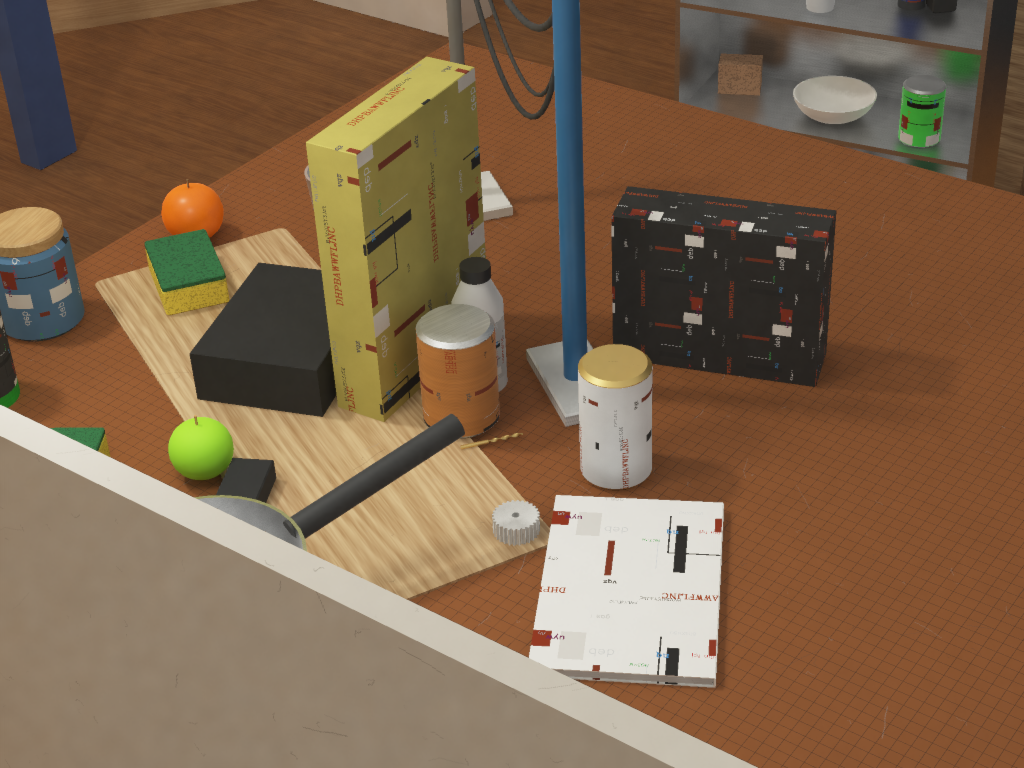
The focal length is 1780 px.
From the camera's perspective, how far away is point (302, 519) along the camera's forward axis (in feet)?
4.80

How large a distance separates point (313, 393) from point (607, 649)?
43.7cm

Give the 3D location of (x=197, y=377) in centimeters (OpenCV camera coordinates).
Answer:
(-30.9, -0.6, 175.0)

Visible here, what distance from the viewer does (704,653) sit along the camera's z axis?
143.5 cm

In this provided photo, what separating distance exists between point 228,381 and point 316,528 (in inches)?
12.63

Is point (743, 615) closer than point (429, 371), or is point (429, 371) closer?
point (743, 615)

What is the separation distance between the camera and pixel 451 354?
1.64 meters

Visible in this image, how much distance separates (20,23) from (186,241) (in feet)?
7.33

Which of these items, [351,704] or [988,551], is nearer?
[351,704]

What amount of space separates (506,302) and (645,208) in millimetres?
240

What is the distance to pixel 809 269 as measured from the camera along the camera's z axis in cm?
167.1

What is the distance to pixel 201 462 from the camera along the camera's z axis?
162.9 centimetres

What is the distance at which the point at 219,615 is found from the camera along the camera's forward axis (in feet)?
3.11

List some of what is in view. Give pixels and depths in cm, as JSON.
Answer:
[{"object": "box", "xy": [269, 345], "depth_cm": 174.0}]

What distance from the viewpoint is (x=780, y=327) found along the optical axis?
1.72 meters

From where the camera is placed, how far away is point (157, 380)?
1.80m

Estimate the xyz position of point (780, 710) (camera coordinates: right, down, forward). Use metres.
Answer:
(0.210, 0.256, 1.395)

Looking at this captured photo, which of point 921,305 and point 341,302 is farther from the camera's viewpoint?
point 921,305
